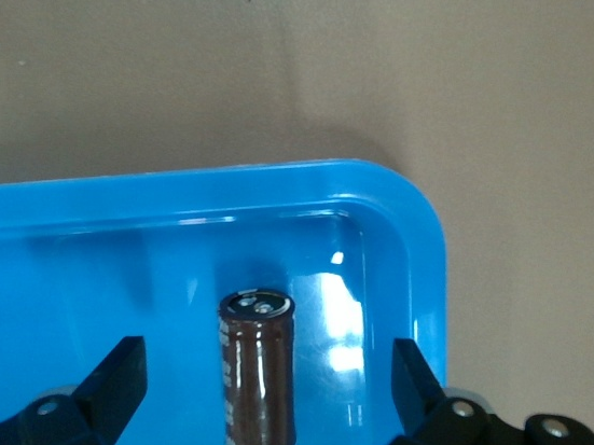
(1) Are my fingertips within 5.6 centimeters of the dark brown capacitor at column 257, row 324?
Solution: yes
